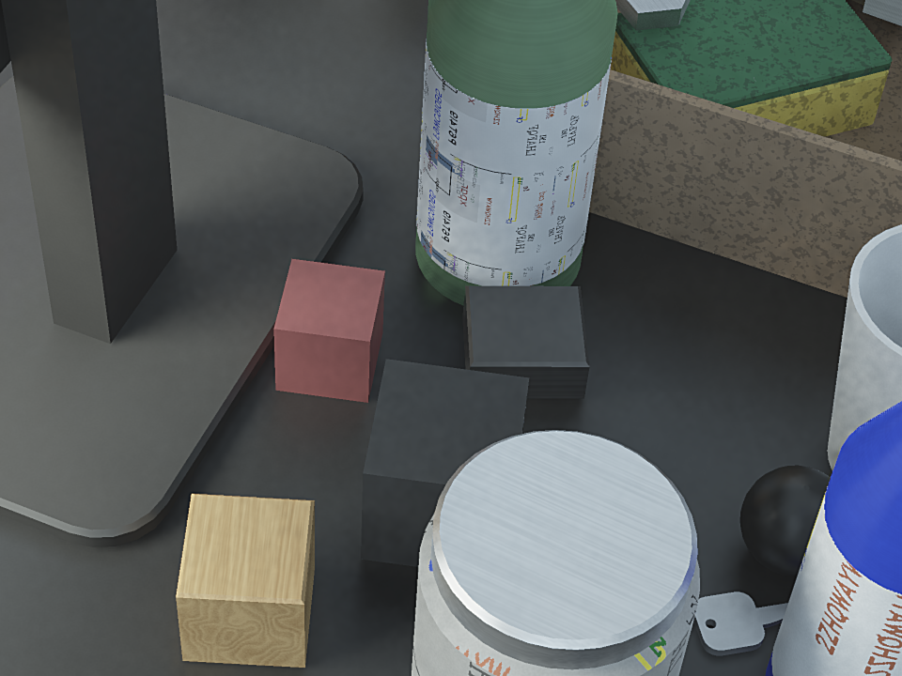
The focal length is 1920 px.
the block near [246, 580] depth:
0.634 m
the cube near [427, 447] distance from viewpoint:
0.662 m
viewer distance to the surface at [316, 178]:
0.804 m
